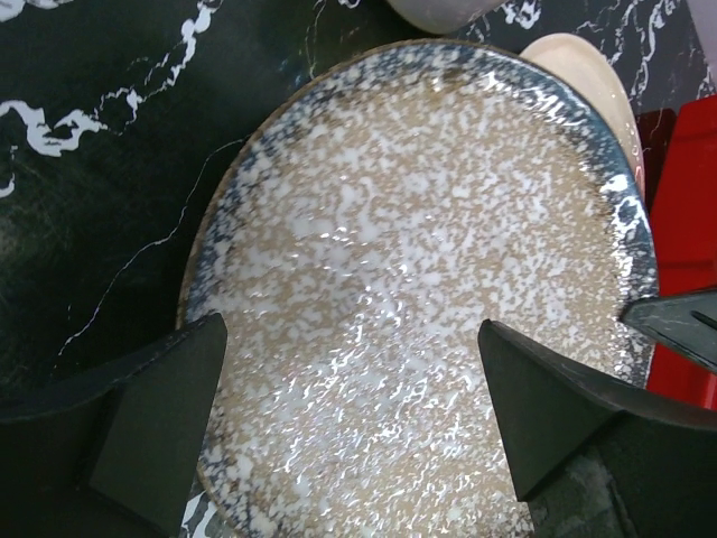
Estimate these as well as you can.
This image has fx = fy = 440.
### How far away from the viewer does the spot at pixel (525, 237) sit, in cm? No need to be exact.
Roughly 24 centimetres

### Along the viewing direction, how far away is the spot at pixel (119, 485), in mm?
Roughly 83 millimetres

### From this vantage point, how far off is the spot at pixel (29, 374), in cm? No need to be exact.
Roughly 14 centimetres

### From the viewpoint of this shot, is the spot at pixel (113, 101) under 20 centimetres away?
Yes

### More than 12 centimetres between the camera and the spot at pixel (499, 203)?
Yes

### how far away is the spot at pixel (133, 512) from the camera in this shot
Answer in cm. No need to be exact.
Roughly 9 centimetres

